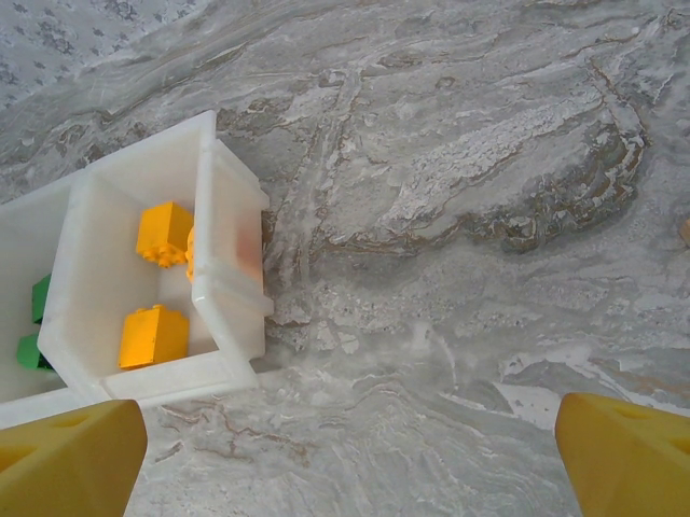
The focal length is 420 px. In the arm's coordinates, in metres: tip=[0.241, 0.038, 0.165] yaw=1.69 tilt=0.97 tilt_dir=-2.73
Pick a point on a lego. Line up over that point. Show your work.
Lego: at (166, 223)
Where the gripper would land: (464, 445)
Gap right in the picture ≈ -0.198 m
Gap up in the picture ≈ 0.164 m
Picture right, in the arm's axes = (cos(yaw), sin(yaw)) = (cos(1.69), sin(1.69)) = (-0.119, 0.993)
Picture up, in the arm's axes = (-sin(yaw), cos(yaw)) = (-0.993, -0.119)
Move = gap right × picture right + gap up × picture up = -0.198 × (-0.119, 0.993) + 0.164 × (-0.993, -0.119) = (-0.139, -0.216) m
Target = tip + move = (0.241, 0.038) + (-0.139, -0.216) = (0.102, -0.178) m
Distance to move = √((-0.139)² + (-0.216)²) = 0.257 m
Lined up before the move (within 0.02 m)? 0.257 ≥ 0.02, so no
